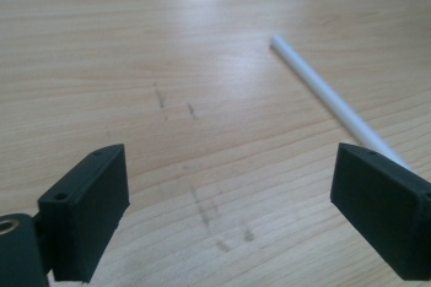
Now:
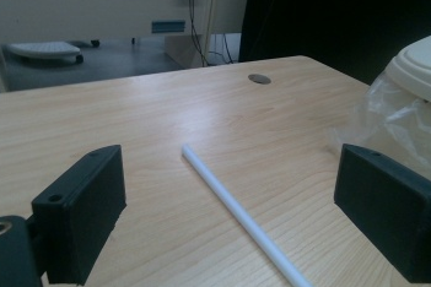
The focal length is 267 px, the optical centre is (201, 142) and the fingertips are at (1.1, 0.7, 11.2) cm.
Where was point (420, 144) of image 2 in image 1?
out of view
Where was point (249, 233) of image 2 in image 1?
[356, 136]
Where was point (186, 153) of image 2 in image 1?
[276, 44]
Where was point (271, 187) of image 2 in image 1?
[381, 94]
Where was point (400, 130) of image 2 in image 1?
out of view
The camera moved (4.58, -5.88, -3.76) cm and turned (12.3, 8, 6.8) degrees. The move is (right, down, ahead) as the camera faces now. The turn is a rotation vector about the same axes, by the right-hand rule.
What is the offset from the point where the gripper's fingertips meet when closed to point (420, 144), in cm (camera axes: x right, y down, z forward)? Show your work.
Match in image 1: out of view, so can't triangulate
Depth by eye ≈ 27.2 cm
Right of the camera ≈ 22.6 cm
Down from the camera ≈ 0.1 cm
Offset = (right, down, depth) - fingertips = (22.6, 0.1, 27.2) - (1.1, 0.7, 11.2) = (21.5, -0.6, 16.0) cm
Between the fingers? no
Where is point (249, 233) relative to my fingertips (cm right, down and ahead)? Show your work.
Match in image 1: (356, 136)
Lens distortion: small
With the camera's turn undone = (356, 136) rotated by (-12.3, -8, -6.8) degrees = (313, 177)
Parallax in x = 313 - 249 = 64 px
Pixels from centre = 313 - 201 = 112 px
Depth = (focal length × move right - pixels from centre × move ahead) / parallax = (267 × 4.58 - 112 × (-3.76)) / 64 = (1222.86 - (-421.12)) / 64 = 1643.98 / 64 = 25.7 cm
Right of the camera = (x - centre x) × depth / focal length = (249 - 201) × 25.7 / 267 = 4.6 cm
Down from the camera = (y - centre y) × depth / focal length = (233 - 142) × 25.7 / 267 = 8.8 cm
Offset = (right, down, depth) - fingertips = (4.6, 8.8, 25.7) - (1.1, 0.7, 11.2) = (3.5, 8.1, 14.5) cm
Between the fingers? no
